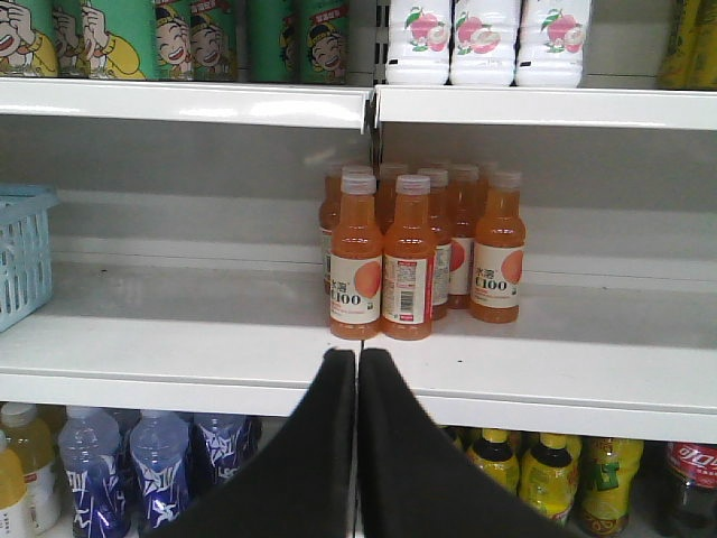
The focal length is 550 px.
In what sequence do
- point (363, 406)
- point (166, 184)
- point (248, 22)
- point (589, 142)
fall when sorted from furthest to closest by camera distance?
point (166, 184) → point (589, 142) → point (248, 22) → point (363, 406)

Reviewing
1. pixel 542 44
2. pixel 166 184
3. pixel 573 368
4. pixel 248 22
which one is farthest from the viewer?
pixel 166 184

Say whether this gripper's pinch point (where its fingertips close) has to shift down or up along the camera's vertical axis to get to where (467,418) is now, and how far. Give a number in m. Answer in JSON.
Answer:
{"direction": "down", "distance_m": 0.138}

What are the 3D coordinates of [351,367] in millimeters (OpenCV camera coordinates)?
(-1, 22, 105)

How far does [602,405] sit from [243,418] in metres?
0.478

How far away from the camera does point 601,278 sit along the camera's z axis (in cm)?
86.0

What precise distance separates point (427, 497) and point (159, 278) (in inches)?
33.03

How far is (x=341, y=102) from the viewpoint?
18.72 inches

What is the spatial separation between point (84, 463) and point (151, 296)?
0.224 meters

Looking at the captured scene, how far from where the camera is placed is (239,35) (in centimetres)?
78.5

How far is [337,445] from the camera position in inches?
3.12

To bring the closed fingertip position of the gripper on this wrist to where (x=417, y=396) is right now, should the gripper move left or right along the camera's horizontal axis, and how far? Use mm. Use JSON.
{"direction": "right", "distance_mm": 63}

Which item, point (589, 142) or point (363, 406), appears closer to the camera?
point (363, 406)

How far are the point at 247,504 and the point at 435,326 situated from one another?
65.8 cm

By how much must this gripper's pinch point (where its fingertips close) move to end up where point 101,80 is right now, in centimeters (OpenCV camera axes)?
(-22.0, -18.1, 36.5)

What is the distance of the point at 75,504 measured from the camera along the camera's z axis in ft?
2.311

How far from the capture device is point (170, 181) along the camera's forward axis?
2.844ft

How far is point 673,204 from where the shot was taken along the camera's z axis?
82.4cm

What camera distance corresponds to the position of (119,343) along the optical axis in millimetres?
646

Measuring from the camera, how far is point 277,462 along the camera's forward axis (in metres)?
0.074

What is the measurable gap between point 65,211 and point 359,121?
0.625 m

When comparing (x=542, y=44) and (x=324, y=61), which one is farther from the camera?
(x=324, y=61)

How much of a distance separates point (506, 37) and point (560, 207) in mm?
376

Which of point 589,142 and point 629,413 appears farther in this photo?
point 589,142

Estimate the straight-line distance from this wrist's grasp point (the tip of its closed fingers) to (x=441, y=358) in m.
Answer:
0.527

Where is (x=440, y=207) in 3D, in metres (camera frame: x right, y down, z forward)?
(0.107, -0.056, 0.686)

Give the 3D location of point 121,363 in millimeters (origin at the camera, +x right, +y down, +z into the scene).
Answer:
(-252, 120, 604)
